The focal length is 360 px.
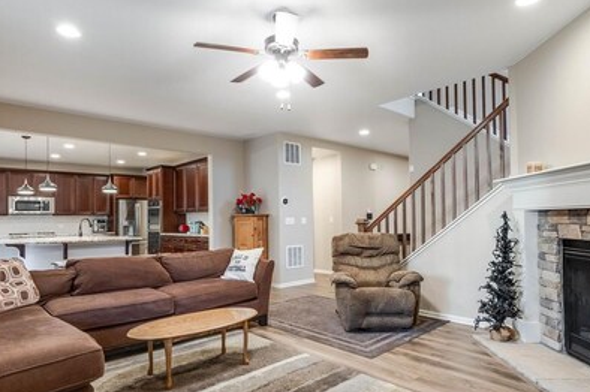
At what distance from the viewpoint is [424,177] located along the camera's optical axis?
4664 millimetres

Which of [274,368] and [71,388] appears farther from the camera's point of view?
[274,368]

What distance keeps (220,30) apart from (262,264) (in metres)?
2.42

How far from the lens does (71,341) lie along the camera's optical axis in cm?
192

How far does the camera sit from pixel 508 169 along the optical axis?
4493mm

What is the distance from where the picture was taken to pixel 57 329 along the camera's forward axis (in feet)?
7.13

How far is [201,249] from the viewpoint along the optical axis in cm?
697

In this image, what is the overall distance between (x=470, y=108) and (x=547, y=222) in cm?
254

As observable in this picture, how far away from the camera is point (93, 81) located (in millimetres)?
4014

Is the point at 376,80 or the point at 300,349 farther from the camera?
the point at 376,80

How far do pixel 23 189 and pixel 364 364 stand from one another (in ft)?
24.4

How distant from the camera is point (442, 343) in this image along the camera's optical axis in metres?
3.33

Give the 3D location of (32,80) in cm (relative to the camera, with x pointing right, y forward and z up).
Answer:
(-279, 394, 121)

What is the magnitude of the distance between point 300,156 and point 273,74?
3.81m

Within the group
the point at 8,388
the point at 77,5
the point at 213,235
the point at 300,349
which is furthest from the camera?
the point at 213,235

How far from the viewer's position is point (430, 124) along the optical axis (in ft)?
18.0

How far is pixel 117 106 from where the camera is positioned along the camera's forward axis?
4884mm

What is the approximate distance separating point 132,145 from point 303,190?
2962mm

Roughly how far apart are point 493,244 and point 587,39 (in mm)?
1963

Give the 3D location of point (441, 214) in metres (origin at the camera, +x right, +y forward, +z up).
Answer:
(1.99, 4.89, -0.28)

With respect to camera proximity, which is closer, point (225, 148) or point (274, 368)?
point (274, 368)

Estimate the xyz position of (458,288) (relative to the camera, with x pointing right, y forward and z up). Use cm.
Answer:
(188, 404, -107)

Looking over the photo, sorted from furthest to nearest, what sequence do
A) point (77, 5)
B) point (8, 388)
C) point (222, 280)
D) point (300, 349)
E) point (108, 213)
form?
point (108, 213) > point (222, 280) > point (300, 349) > point (77, 5) > point (8, 388)
